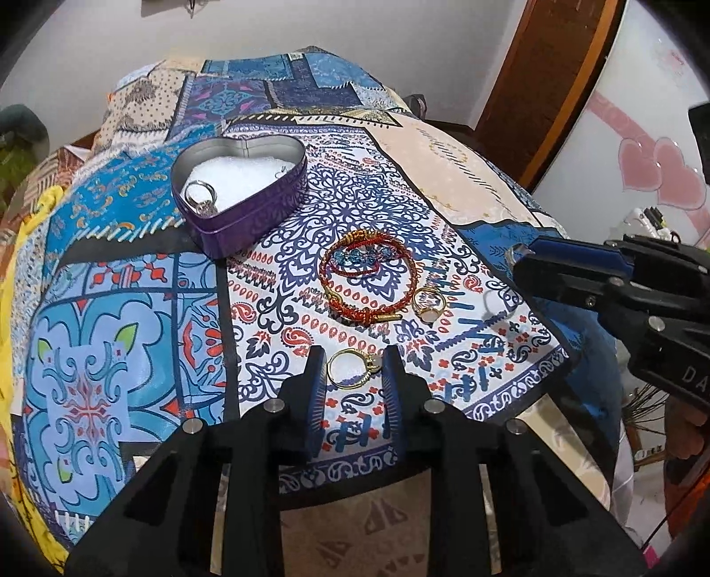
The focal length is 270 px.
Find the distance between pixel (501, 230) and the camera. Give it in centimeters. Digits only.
21.4
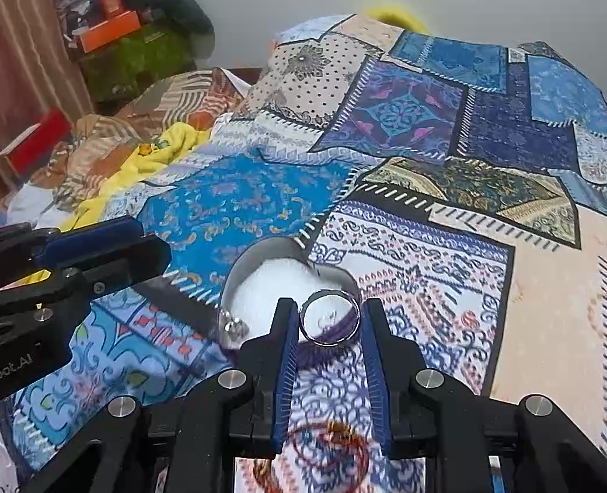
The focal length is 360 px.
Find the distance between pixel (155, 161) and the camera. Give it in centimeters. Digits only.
58.1
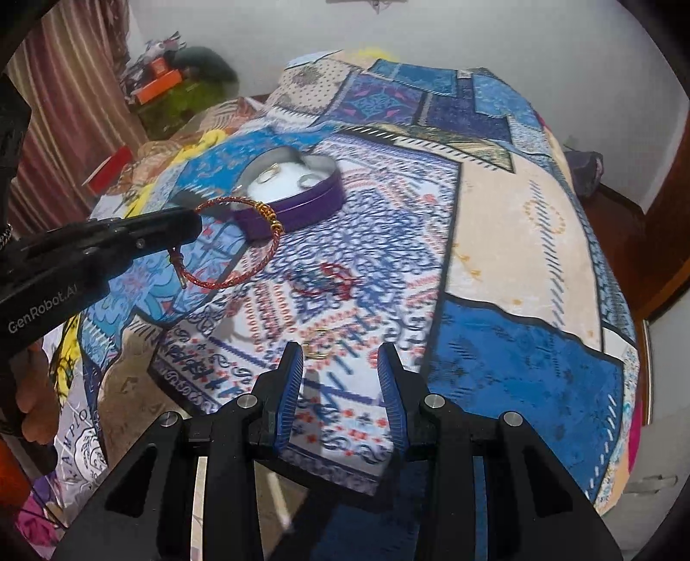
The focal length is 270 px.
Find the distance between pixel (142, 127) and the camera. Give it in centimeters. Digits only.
122.7
